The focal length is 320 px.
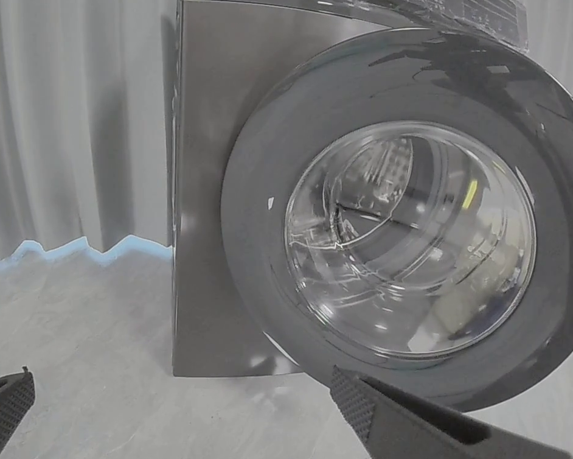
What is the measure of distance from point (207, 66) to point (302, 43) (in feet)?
0.414

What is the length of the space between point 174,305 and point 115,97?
24.66 inches

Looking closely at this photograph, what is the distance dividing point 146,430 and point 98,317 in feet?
1.167

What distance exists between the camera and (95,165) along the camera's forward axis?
79.0 centimetres

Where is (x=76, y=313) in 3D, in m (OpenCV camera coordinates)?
(-0.556, 0.242, 0.722)

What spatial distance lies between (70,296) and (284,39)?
861 millimetres

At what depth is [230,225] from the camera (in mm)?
431

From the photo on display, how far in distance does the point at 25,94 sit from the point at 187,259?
718 mm

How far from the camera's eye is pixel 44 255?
872mm

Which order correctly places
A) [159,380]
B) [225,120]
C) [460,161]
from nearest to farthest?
[225,120] → [460,161] → [159,380]

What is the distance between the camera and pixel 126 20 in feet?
2.211

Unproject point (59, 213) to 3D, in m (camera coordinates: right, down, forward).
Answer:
(-0.737, -0.048, 0.860)

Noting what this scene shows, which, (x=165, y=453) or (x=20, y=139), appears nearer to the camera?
(x=165, y=453)

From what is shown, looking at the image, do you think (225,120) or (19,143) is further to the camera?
(19,143)

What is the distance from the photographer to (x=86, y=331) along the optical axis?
2.240ft

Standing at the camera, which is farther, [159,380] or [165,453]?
[159,380]

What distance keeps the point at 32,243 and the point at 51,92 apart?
0.563 metres

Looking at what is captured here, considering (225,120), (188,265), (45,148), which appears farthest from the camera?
(45,148)

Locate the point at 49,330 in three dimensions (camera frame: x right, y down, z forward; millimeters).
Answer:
(-591, 279, 643)

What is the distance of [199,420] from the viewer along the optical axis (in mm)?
588

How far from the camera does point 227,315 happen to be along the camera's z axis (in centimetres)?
57.2

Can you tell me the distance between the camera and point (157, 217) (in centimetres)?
97.5

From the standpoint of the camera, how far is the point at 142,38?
705 millimetres
